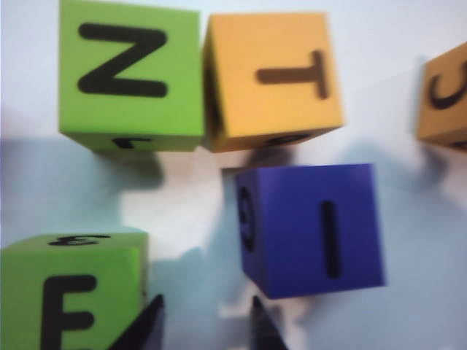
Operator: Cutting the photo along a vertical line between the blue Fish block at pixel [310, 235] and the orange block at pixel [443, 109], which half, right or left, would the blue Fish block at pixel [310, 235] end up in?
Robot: Left.
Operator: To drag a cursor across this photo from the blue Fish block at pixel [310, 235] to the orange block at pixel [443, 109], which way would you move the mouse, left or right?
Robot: Right.
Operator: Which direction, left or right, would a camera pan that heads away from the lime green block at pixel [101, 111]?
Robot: Right.
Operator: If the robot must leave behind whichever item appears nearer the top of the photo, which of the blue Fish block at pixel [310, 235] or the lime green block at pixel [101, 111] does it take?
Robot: The blue Fish block.
